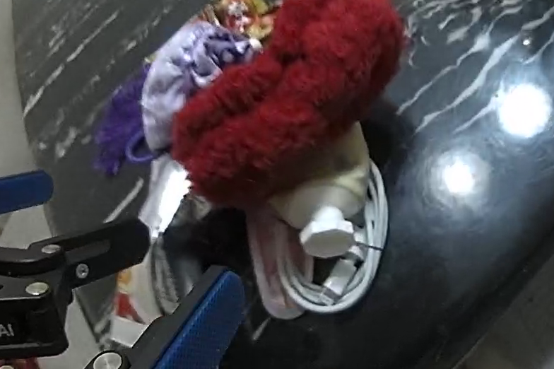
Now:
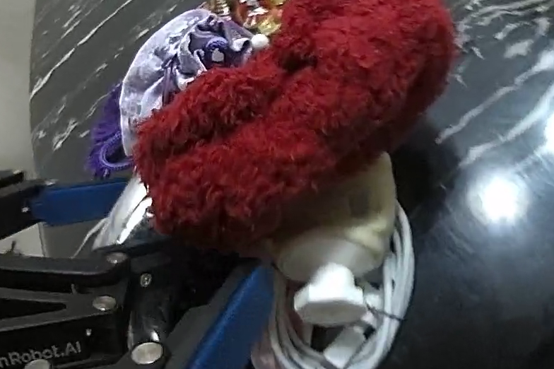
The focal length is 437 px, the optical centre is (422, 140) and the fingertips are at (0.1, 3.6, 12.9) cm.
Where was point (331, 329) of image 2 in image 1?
[328, 262]
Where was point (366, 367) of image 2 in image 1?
[358, 291]
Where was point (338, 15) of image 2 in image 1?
[317, 21]
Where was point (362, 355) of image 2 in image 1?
[354, 282]
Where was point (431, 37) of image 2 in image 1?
[385, 32]
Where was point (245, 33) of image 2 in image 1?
[243, 38]
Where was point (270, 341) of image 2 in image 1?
[280, 280]
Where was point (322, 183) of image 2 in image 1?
[317, 141]
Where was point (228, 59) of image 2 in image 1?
[236, 59]
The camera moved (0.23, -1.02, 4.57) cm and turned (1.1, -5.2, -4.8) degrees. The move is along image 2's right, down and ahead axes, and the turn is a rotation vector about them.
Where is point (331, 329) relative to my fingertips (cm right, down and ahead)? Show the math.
In image 1: (328, 262)
Lens distortion: too large to triangulate
Estimated depth ~ 14.4 cm
Right of the camera ~ -3.3 cm
Down from the camera ~ 6.8 cm
Offset = (right, down, depth) - fingertips = (-3.3, 6.8, 14.4) - (0.1, 3.6, 12.9) = (-3.4, 3.2, 1.5) cm
Would closing now pinch that exact spot? no
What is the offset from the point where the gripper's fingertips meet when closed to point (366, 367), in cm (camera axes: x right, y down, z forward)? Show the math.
In image 1: (358, 291)
Lens distortion: too large to triangulate
Estimated depth ~ 13.1 cm
Right of the camera ~ -1.9 cm
Down from the camera ~ 7.6 cm
Offset = (right, down, depth) - fingertips = (-1.9, 7.6, 13.1) - (0.1, 3.6, 12.9) = (-2.0, 4.0, 0.2) cm
Would closing now pinch that exact spot? no
